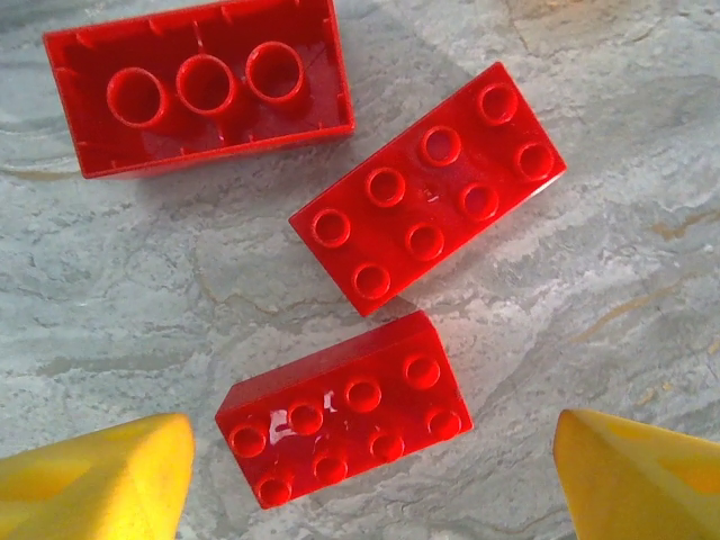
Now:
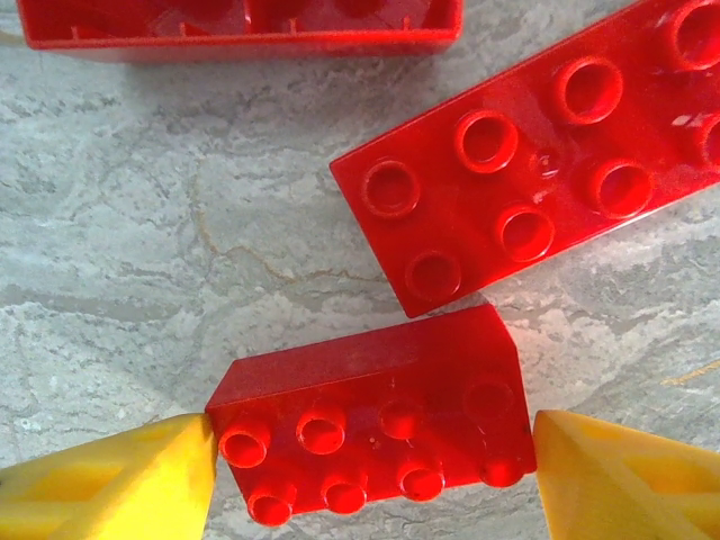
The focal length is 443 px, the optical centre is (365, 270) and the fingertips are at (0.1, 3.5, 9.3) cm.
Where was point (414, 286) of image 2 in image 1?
[359, 291]
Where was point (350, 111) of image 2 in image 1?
[299, 184]
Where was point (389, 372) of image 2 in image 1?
[350, 364]
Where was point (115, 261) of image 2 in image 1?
[139, 323]
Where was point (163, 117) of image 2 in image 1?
[167, 210]
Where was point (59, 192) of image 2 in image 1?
[93, 277]
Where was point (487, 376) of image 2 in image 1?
[418, 354]
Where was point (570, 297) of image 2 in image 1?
[484, 288]
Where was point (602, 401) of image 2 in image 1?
[531, 365]
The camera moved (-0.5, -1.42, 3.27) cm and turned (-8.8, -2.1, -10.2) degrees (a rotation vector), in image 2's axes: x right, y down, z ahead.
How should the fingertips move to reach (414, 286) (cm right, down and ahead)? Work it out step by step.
Same point in image 1: (359, 291)
Lens distortion: small
Corrected for the turn = (359, 291) rotated by (8.8, 2.1, 10.2) degrees = (378, 223)
Parallax in y = 223 - 286 = -63 px
Pixels from centre = 223 - 270 = -47 px
Depth = (focal length * move down - pixels from centre * move ahead) / parallax = (443 * (-1.42) - (-47) * 3.27) / (-63) = (-629.06 - (-153.69)) / (-63) = -475.37 / (-63) = 7.5 cm
Right of the camera = (x - centre x) * depth / focal length = (414 - 365) * 7.5 / 443 = 0.8 cm
Down from the camera = (y - centre y) * depth / focal length = (286 - 270) * 7.5 / 443 = 0.3 cm
From the fingertips = (right, down, depth) - fingertips = (0.8, 0.3, 7.5) - (0.1, 3.5, 9.3) = (0.7, -3.2, -1.8) cm
Between the fingers? no
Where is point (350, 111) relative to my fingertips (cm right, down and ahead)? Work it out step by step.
Same point in image 1: (299, 184)
Lens distortion: small
Corrected for the turn = (299, 184) rotated by (8.8, 2.1, 10.2) degrees = (336, 102)
Parallax in x = 336 - 350 = -14 px
Pixels from centre = 336 - 365 = -29 px
Depth = (focal length * move right - pixels from centre * move ahead) / parallax = (443 * (-0.5) - (-29) * 3.27) / (-14) = (-221.5 - (-94.83)) / (-14) = -126.67 / (-14) = 9.0 cm
Right of the camera = (x - centre x) * depth / focal length = (350 - 365) * 9.0 / 443 = -0.3 cm
Down from the camera = (y - centre y) * depth / focal length = (111 - 270) * 9.0 / 443 = -3.2 cm
From the fingertips = (right, down, depth) - fingertips = (-0.3, -3.2, 9.0) - (0.1, 3.5, 9.3) = (-0.4, -6.7, -0.3) cm
Between the fingers? no
